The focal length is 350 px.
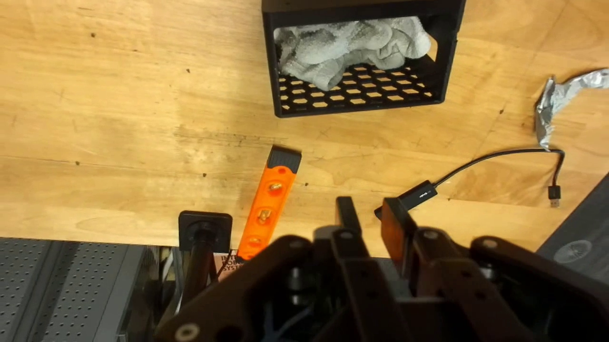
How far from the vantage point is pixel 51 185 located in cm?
45.8

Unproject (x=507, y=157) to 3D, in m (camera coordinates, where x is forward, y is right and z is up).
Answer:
(0.494, 0.285, 0.022)

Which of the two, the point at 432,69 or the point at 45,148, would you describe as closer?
the point at 432,69

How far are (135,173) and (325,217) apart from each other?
0.275 m

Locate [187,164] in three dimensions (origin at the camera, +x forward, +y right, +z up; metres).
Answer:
(0.456, -0.154, 0.011)

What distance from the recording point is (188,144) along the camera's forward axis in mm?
437

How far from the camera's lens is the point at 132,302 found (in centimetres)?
113.6

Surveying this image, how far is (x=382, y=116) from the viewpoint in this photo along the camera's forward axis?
0.434 meters

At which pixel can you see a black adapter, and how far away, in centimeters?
[416,195], 51.4 centimeters

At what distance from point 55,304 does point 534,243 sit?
1.279 m

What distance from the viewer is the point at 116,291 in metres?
1.118

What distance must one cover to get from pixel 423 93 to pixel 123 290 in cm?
116.9

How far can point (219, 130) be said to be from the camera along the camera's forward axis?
428mm

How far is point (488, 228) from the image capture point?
591 mm

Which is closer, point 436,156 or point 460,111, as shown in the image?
point 460,111

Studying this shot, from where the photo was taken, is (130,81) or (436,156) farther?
(436,156)

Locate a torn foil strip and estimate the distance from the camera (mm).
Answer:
(552, 107), 425 mm

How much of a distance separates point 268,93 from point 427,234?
31.1 cm

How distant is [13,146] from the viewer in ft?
1.369

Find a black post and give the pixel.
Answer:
(199, 261)
